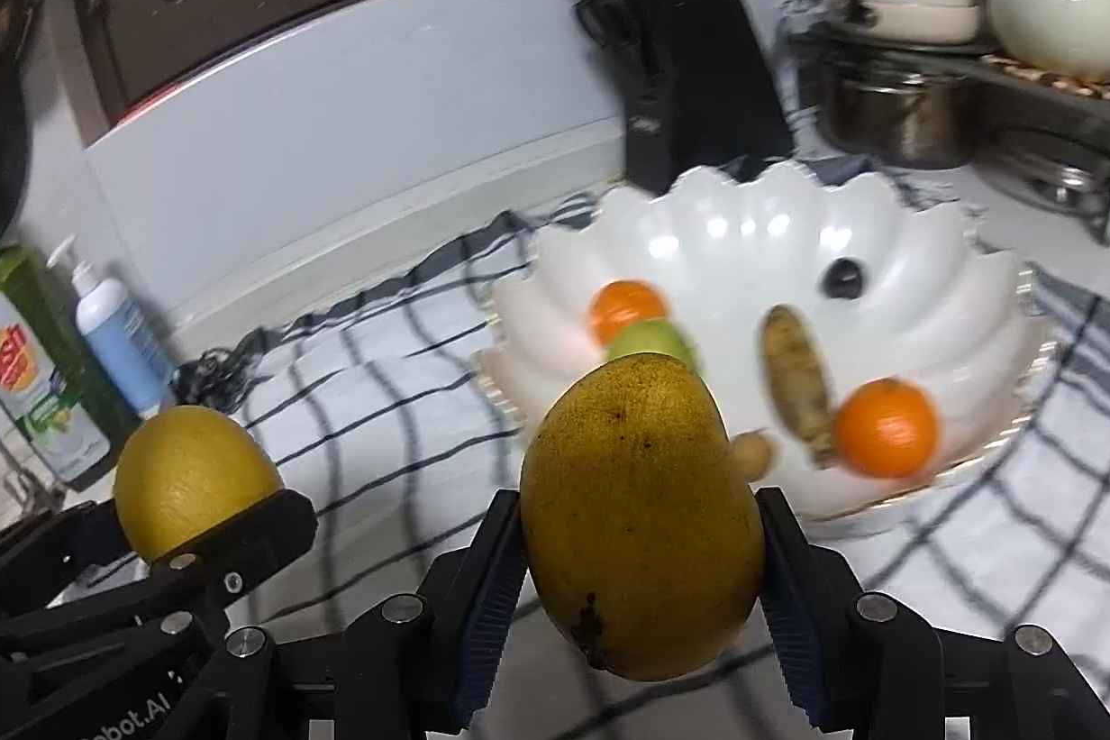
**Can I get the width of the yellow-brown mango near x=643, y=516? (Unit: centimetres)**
4.5 centimetres

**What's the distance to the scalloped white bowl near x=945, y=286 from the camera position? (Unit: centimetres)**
29.2 centimetres

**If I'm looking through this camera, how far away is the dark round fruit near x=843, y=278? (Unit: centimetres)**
32.8 centimetres

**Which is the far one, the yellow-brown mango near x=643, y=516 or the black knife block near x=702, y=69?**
the black knife block

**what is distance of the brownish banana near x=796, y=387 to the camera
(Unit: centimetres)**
25.5 centimetres

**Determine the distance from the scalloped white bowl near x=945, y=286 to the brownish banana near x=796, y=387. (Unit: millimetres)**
126 millimetres

